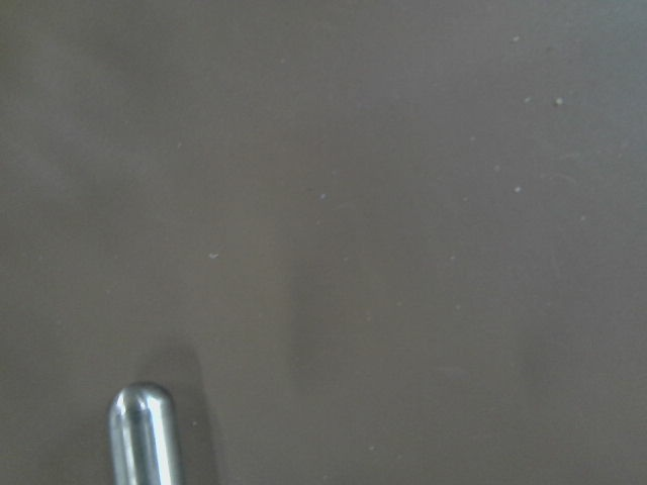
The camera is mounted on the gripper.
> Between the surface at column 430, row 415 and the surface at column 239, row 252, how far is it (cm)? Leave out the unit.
10
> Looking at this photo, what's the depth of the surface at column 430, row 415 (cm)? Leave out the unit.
18
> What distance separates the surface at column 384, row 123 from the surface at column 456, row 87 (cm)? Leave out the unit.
3
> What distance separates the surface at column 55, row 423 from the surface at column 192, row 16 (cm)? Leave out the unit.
18
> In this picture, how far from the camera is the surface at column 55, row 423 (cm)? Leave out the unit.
19
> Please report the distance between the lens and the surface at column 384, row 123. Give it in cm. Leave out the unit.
19
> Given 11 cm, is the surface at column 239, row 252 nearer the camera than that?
no
